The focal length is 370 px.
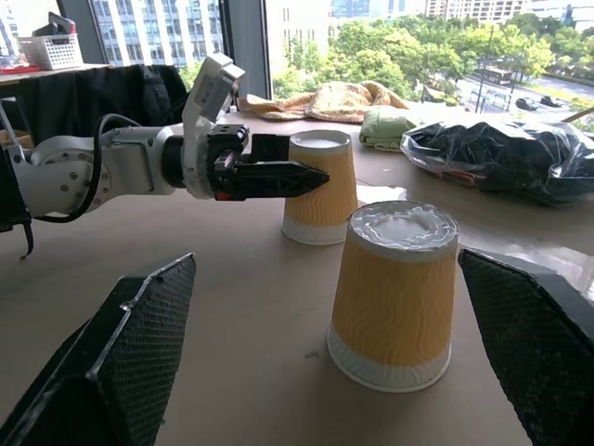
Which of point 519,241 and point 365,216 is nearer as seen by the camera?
point 365,216

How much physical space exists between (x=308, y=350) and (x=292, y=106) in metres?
0.597

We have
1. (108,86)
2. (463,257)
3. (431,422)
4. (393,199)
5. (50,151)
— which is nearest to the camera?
(463,257)

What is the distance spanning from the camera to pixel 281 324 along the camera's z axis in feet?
0.793

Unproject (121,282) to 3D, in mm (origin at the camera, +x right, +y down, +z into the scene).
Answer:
(-35, 12, 76)

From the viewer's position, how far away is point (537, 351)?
69 millimetres

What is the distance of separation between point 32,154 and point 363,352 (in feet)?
0.941

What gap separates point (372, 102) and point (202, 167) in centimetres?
49.9

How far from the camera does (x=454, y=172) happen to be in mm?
407

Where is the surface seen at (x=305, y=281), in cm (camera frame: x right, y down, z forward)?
(1.1, 4.3, 28.0)

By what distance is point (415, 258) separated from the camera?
6.92 inches

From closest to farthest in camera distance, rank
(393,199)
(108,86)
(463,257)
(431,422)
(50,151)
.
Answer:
1. (463,257)
2. (431,422)
3. (50,151)
4. (393,199)
5. (108,86)

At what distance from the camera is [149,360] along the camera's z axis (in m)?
0.072

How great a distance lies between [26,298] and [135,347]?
0.269 m

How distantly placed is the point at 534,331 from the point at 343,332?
150 mm

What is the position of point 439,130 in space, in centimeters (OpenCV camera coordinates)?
(16.6, -10.5, 41.3)

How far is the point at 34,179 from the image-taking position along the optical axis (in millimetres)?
283

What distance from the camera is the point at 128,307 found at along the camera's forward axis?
68mm

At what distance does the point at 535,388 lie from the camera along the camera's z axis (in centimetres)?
7.0

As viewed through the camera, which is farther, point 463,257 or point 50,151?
point 50,151

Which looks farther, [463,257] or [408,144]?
[408,144]

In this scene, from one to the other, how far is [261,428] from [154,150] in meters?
0.224

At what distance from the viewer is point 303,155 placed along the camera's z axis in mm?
306
